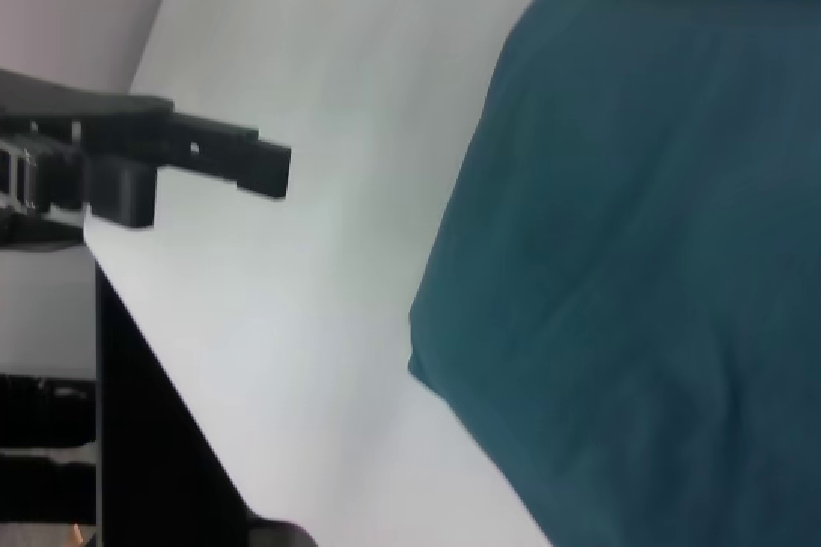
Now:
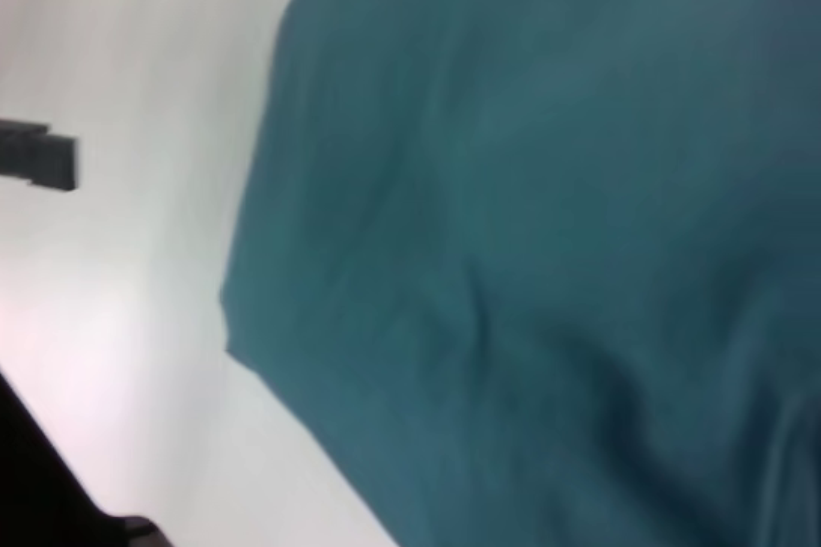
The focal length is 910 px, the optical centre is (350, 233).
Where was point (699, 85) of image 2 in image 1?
out of view
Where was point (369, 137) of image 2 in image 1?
[599, 173]
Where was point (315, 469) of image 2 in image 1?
[497, 512]
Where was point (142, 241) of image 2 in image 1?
[317, 245]
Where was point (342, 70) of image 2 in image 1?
[572, 98]
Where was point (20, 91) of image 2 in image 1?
[200, 79]
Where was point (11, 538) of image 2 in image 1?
[142, 514]
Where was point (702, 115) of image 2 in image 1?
out of view
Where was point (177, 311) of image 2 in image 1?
[350, 321]
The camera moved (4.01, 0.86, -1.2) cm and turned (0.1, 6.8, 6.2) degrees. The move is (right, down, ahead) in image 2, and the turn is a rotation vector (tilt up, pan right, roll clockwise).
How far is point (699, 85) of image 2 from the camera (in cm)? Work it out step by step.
Same point in image 1: out of view, so can't triangulate
Depth by eye ≈ 25.4 cm
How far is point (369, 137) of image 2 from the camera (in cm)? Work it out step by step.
Same point in image 1: (599, 173)
Lens distortion: small
Without the rotation = (599, 173) rotated by (-0.1, -6.8, -6.2) degrees = (479, 156)
Shift in x = 479 − 369 = 110 px
Pixels from centre = 479 − 350 = 129 px
Depth = (focal length × move right − pixels from centre × move ahead) ÷ shift = (910 × 4.01 − 129 × (-1.2)) ÷ 110 = (3649.1 − (-154.8)) ÷ 110 = 3803.9 ÷ 110 = 34.6 cm
